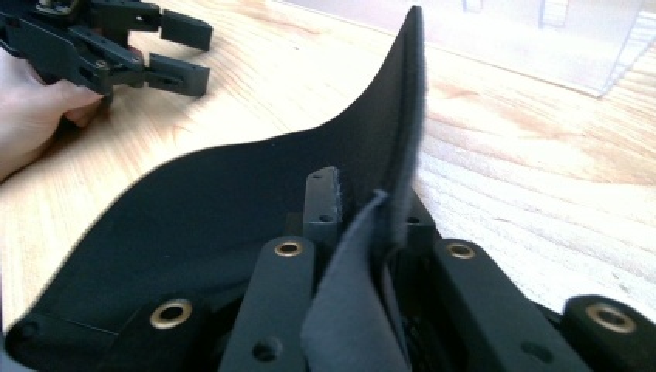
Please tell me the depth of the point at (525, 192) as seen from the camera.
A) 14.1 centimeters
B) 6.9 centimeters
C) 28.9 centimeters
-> A) 14.1 centimeters
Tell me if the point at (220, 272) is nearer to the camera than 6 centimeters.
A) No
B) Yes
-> A) No
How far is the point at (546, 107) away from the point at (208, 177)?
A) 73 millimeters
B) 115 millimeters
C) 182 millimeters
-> C) 182 millimeters
